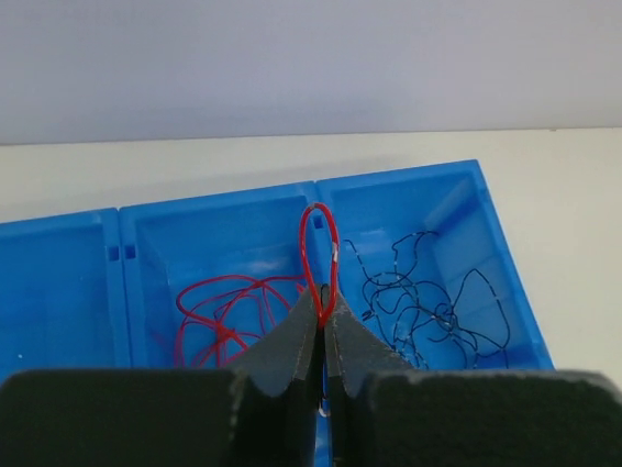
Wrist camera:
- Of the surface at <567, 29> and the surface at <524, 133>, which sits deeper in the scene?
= surface at <524, 133>
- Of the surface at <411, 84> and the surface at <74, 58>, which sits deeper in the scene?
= surface at <411, 84>
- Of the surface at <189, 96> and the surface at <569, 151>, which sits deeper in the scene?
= surface at <569, 151>
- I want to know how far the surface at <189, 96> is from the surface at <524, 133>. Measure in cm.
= 42
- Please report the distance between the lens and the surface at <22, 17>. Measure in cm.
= 32
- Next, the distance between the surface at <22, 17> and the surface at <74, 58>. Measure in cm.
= 5
